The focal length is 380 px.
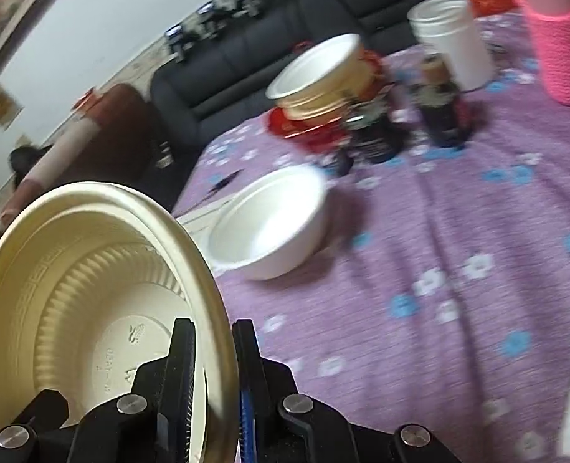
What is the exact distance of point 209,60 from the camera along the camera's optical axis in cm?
141.2

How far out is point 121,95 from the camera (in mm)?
1640

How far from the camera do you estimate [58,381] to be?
0.148 meters

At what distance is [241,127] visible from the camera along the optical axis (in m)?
0.735

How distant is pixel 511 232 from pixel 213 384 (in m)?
0.279

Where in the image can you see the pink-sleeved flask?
[557, 20]

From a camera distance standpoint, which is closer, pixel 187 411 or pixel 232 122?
pixel 187 411

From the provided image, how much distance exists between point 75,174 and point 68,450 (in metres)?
1.457

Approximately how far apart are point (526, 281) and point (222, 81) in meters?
1.412

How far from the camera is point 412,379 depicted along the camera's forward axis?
0.804 feet

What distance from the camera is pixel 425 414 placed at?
221 millimetres

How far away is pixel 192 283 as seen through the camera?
97 mm

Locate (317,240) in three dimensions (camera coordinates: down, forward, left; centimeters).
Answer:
(0.9, 37.0, -3.1)

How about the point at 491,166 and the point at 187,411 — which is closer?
the point at 187,411

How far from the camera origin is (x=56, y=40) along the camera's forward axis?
5.123 ft

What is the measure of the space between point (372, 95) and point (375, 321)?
28.5 centimetres

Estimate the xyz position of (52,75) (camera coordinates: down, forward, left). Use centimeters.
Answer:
(-89.0, 171.1, 124.2)

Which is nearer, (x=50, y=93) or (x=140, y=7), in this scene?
(x=140, y=7)
